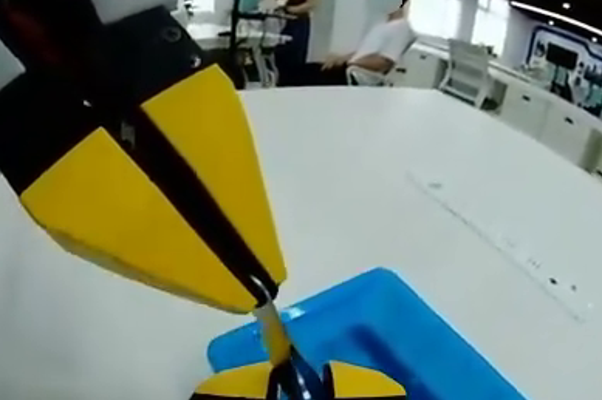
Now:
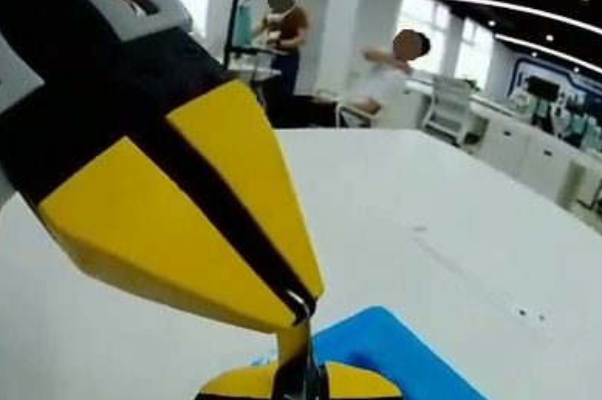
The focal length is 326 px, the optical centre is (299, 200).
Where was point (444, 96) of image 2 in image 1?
[461, 61]
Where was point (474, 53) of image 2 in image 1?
[490, 19]
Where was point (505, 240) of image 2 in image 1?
[527, 201]
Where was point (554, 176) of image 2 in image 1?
[575, 144]
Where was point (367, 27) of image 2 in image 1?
out of view
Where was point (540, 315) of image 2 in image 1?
[572, 285]
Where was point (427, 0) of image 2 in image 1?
out of view
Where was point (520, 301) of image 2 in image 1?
[546, 268]
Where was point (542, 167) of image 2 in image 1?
[562, 134]
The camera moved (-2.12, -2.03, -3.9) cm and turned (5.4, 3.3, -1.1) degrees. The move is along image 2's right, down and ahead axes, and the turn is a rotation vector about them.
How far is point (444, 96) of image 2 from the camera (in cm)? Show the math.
In image 1: (461, 61)
Lens distortion: too large to triangulate
Estimated depth ≈ 254.0 cm
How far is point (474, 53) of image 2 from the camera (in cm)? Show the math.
In image 1: (490, 19)
Lens distortion: too large to triangulate
Estimated depth ≈ 499.4 cm
